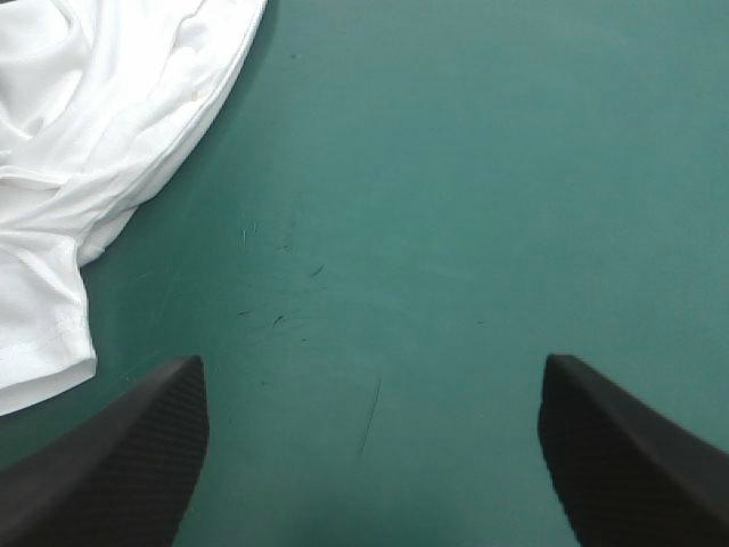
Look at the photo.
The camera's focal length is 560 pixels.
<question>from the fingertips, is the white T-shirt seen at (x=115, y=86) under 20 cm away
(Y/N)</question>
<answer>N.</answer>
